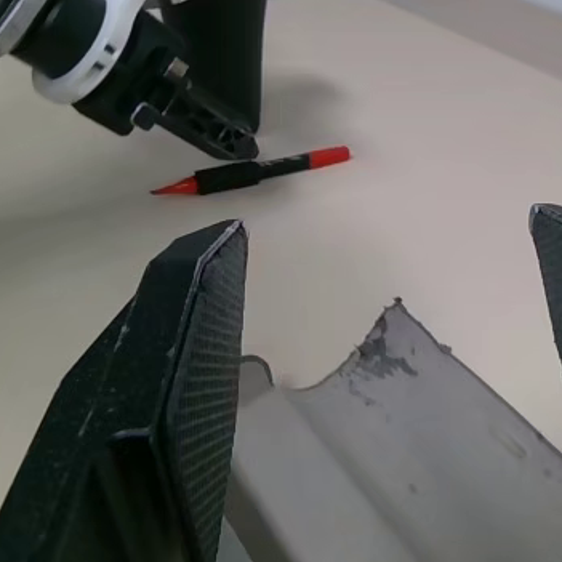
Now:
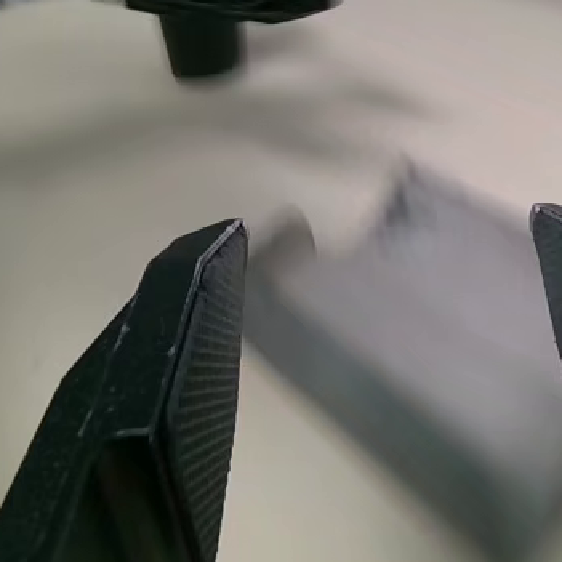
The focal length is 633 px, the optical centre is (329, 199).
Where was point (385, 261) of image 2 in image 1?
[351, 416]
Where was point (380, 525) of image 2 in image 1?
out of view
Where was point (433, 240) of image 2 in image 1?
[412, 394]
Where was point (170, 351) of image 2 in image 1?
on the gripper
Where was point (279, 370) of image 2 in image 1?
hidden
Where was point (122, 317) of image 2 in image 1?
on the gripper
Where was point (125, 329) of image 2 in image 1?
on the gripper
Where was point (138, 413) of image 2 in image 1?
on the gripper
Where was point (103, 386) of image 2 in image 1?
on the gripper
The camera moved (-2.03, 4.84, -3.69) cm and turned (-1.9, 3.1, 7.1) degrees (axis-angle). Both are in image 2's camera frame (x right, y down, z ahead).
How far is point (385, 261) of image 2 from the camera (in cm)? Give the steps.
Match in image 1: (351, 416)
Lens distortion: small
With the camera's turn undone = (351, 416) rotated by (1.9, -3.1, -7.1) degrees = (342, 390)
Parallax in y = 390 − 261 = 129 px
Pixels from centre = 390 − 199 = 191 px
Depth = (focal length × move down − pixels from centre × move ahead) / parallax = (633 × 4.84 − 191 × (-3.69)) / 129 = (3063.72 − (-704.79)) / 129 = 3768.51 / 129 = 29.2 cm
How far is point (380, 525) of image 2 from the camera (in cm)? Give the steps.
Match in image 1: out of view, so can't triangulate
Estimated depth ≈ 19.5 cm
